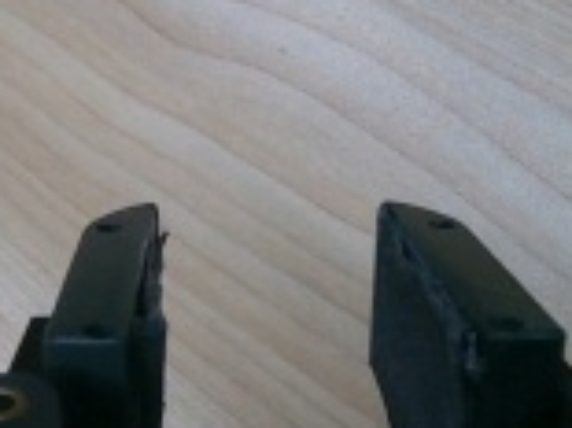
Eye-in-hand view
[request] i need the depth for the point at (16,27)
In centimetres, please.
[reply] It's roughly 18.4 cm from the lens.
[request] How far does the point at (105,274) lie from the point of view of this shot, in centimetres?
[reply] It's about 8.3 cm away.
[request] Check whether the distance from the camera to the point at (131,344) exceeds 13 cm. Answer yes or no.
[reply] No.
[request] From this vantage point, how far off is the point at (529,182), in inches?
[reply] Its depth is about 6.2 in.
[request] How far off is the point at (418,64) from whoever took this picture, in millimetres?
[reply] Estimated at 168 mm.
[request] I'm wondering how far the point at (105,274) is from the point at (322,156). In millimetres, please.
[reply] Around 88 mm.
